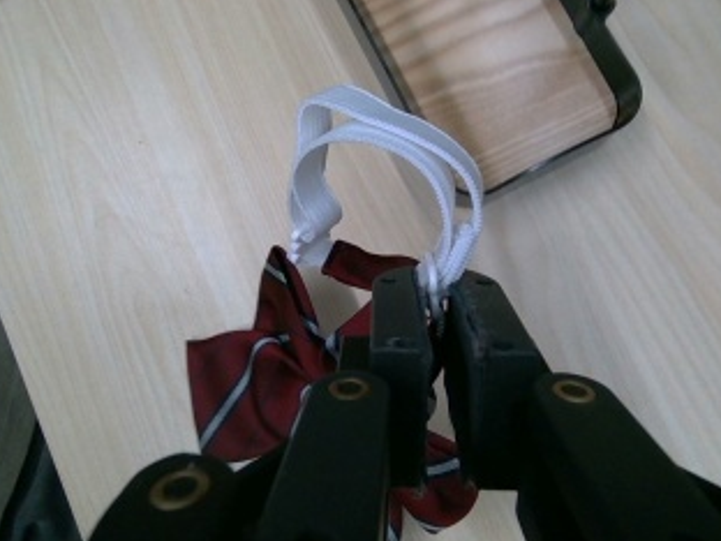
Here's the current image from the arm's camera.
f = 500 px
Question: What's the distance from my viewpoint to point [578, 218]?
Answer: 24.4 cm.

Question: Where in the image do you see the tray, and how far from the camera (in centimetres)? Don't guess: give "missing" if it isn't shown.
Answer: [504, 72], 24.2 cm

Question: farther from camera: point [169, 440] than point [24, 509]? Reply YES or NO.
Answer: NO.

